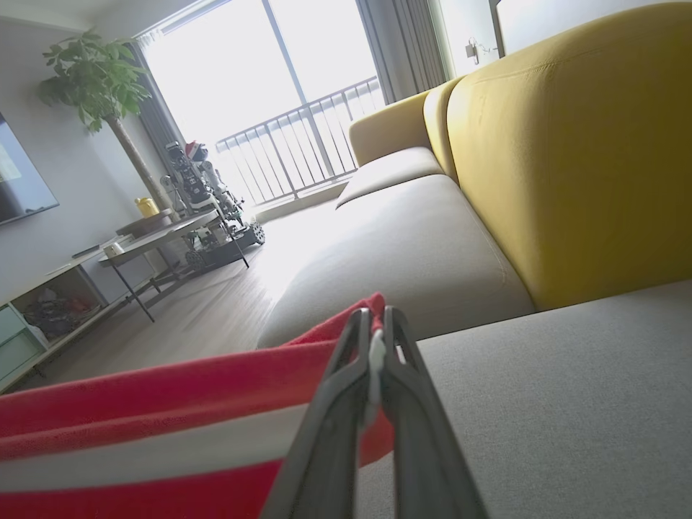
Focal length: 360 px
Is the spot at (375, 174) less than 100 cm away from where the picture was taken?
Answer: No.
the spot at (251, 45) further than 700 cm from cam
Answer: No.
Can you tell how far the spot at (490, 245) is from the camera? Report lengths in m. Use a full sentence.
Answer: The spot at (490, 245) appears at a camera distance of 0.763 m.
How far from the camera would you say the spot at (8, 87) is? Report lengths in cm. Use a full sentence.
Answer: The spot at (8, 87) sits 267.7 cm from the camera.
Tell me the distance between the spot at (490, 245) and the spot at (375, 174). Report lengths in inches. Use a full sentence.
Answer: The spot at (490, 245) and the spot at (375, 174) sit about 52.6 in from each other.
